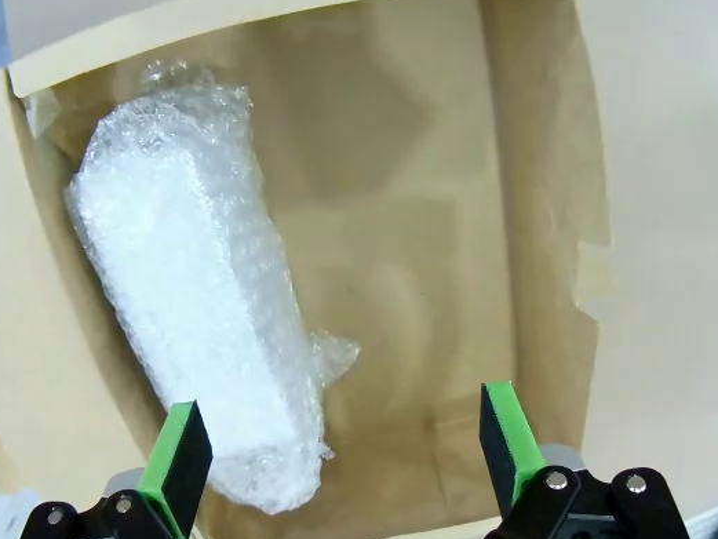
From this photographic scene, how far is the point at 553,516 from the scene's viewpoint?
84mm

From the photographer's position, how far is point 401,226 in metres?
0.241

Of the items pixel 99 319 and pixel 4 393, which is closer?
pixel 99 319

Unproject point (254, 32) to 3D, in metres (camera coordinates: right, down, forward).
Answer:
(-0.046, -0.105, 0.202)

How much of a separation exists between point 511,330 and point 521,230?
0.205ft

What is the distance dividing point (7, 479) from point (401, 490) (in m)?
0.265

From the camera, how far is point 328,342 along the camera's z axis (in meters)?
0.260

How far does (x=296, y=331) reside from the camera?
20.7cm

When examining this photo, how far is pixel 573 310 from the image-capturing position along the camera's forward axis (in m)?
0.188

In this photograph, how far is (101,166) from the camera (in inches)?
5.79

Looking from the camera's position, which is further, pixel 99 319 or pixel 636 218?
pixel 636 218

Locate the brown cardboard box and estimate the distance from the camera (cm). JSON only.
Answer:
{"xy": [443, 190], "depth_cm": 23.5}

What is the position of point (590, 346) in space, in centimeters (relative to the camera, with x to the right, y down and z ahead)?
(9.1, 3.0, 18.0)

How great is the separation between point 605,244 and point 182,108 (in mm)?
155

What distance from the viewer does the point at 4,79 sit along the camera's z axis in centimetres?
12.6

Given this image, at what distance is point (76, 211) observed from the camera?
15.4 cm

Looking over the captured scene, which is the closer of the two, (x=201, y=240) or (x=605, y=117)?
(x=201, y=240)

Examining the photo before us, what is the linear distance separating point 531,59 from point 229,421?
18.3cm
